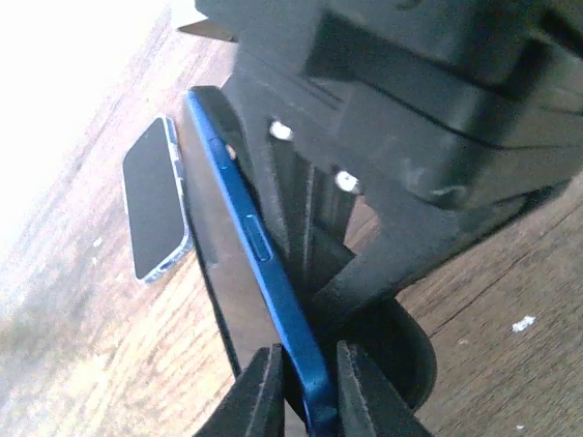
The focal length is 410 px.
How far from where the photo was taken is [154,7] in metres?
0.50

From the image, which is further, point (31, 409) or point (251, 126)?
point (31, 409)

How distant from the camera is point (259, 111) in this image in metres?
0.09

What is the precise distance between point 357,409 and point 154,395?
10.90 inches

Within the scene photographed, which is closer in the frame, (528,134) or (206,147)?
(528,134)

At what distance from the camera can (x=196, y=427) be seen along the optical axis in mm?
261

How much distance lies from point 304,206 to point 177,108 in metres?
0.32

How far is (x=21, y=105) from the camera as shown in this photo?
0.53 m

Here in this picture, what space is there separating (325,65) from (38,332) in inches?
20.46

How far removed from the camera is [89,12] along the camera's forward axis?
0.50 meters

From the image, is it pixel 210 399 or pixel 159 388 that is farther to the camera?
pixel 159 388

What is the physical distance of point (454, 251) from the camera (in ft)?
0.21

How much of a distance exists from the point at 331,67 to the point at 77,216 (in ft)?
1.63

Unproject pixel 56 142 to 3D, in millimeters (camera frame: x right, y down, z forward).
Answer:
(-330, -107, 581)

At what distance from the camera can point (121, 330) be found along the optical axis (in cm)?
34.9

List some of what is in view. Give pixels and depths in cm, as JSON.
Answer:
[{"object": "blue phone", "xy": [244, 220], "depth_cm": 11.3}]

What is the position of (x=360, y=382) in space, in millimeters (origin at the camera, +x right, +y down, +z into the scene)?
(12, 29, 71)

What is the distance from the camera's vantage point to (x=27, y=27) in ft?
1.58
